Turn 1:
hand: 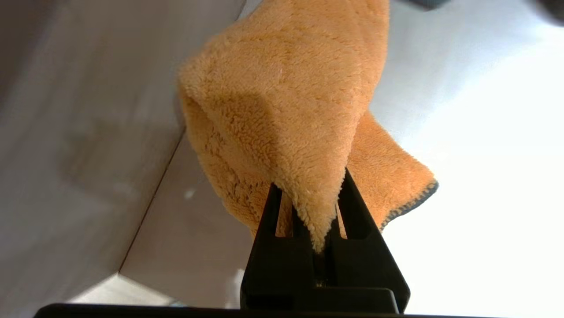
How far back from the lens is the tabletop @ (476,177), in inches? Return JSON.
{"value_in": 10.0}
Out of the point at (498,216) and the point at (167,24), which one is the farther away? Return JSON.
{"value": "point at (498,216)"}
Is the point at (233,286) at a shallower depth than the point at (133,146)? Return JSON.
{"value": false}
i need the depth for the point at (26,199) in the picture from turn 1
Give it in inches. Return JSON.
{"value_in": 4.9}
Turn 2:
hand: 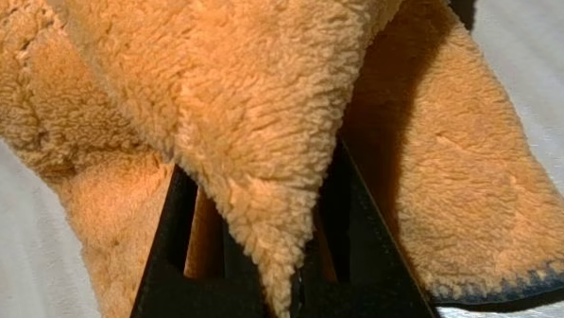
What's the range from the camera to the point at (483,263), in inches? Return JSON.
{"value_in": 5.3}
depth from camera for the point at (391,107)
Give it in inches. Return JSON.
{"value_in": 5.5}
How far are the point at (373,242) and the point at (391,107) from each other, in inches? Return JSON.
{"value_in": 2.1}
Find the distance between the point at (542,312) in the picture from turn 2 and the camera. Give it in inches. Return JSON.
{"value_in": 6.0}
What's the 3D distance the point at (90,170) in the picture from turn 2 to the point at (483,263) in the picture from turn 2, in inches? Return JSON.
{"value_in": 3.5}
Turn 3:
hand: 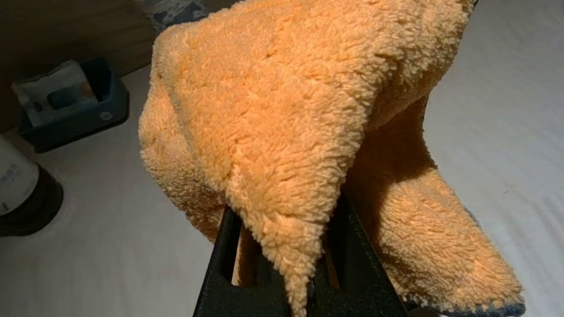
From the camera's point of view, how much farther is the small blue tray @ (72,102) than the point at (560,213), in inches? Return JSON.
{"value_in": 5.9}
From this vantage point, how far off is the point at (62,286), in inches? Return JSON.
{"value_in": 13.9}
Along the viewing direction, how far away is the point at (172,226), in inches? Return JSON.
{"value_in": 14.2}
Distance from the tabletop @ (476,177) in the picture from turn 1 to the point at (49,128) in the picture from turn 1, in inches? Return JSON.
{"value_in": 12.0}
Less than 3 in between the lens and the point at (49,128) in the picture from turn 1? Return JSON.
{"value": false}
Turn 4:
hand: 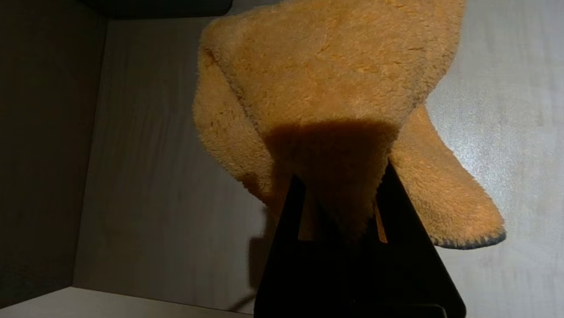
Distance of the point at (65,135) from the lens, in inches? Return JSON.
{"value_in": 15.7}
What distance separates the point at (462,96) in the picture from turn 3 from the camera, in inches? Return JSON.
{"value_in": 14.5}
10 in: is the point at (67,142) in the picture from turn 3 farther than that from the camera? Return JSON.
{"value": true}
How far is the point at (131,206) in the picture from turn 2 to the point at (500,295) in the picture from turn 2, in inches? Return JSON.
{"value_in": 3.2}
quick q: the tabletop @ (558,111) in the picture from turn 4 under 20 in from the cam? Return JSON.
{"value": true}
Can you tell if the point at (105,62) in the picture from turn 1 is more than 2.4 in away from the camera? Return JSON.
{"value": true}
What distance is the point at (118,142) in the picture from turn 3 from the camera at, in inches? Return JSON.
{"value_in": 17.3}
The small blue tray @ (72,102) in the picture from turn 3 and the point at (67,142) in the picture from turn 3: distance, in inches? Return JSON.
{"value_in": 1.8}
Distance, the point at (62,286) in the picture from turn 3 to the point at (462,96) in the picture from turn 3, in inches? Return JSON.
{"value_in": 14.6}
